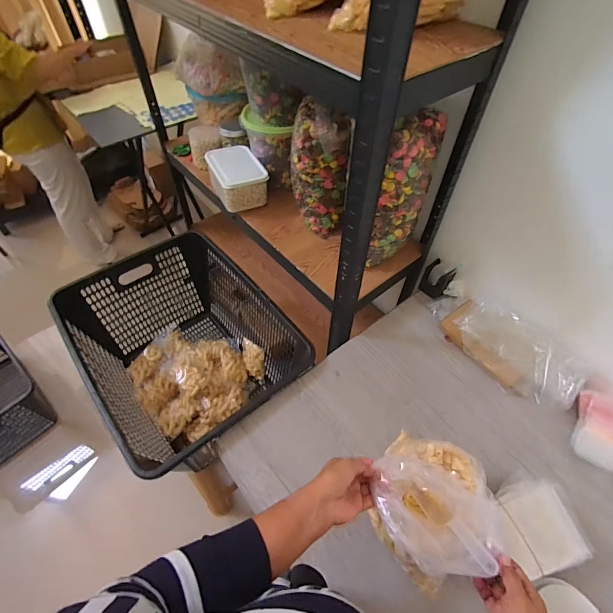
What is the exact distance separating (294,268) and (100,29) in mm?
2258

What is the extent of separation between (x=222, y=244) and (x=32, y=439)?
44.22 inches

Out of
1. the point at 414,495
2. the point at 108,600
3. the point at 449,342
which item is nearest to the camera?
the point at 108,600

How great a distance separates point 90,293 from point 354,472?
0.839 m

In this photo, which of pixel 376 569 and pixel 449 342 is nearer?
pixel 376 569

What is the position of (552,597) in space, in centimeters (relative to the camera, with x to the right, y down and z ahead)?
(39.4, 46.5, 56.5)

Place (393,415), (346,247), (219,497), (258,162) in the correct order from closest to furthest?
(346,247), (393,415), (258,162), (219,497)

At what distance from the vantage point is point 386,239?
79.6cm

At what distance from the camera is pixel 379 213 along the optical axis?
0.733 metres

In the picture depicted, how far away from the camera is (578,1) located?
0.532 meters

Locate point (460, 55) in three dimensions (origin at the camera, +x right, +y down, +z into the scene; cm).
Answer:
(21.1, -34.4, 48.4)

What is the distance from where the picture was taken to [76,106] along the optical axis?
4.251 feet

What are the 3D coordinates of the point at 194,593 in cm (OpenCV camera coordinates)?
(-11.2, 28.6, 35.1)

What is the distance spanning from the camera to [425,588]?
1.847 feet

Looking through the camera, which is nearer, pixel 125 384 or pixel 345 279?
pixel 345 279

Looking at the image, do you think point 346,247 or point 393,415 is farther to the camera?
point 393,415

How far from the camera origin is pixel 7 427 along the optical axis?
4.239 ft

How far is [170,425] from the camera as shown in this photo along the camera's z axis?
945 millimetres

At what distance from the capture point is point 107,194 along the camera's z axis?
2272 millimetres

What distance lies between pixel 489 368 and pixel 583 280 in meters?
0.248

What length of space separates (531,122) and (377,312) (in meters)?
0.655

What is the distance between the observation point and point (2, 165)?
1.997 m

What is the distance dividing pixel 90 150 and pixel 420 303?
2.187 meters
